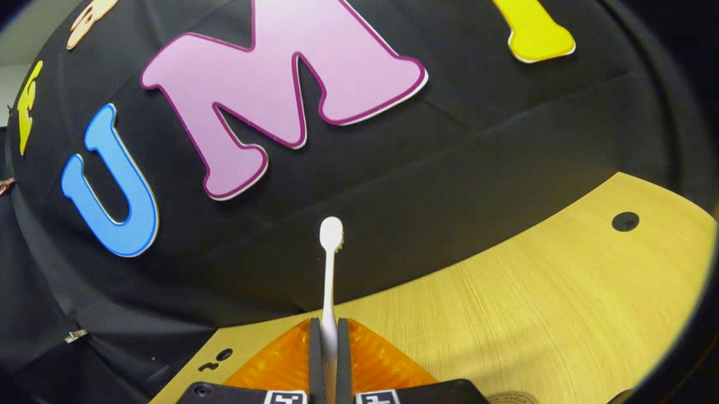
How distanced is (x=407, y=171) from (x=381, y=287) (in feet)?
0.821

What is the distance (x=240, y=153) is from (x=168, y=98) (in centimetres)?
15.9

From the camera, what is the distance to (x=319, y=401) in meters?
0.063

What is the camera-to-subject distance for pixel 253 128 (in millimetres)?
324

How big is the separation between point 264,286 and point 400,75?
46.2 centimetres

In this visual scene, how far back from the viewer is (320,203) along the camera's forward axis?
1.246ft

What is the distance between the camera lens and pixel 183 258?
0.416 m

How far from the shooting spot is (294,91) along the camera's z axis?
308 millimetres

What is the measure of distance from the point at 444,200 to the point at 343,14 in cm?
33.3

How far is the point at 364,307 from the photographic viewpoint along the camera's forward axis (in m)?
0.454

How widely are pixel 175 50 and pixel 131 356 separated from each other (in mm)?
1056

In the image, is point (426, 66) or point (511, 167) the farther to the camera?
point (511, 167)

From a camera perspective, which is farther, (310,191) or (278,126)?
(310,191)

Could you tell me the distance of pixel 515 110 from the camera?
1.072 ft

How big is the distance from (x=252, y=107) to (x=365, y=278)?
0.364 m

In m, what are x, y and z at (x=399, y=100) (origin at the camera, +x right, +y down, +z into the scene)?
(0.057, -0.150, 0.323)

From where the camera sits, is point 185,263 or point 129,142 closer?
point 129,142

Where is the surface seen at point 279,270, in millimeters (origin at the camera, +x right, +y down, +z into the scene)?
(-138, 138, 437)

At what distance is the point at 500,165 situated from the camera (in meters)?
0.363

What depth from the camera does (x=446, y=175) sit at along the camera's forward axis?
0.369 meters

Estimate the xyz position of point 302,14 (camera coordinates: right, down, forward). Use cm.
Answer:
(-6.2, -28.4, 26.1)

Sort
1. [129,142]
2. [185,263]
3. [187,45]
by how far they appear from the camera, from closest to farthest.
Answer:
1. [187,45]
2. [129,142]
3. [185,263]

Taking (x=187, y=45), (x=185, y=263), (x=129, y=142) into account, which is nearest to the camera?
(x=187, y=45)
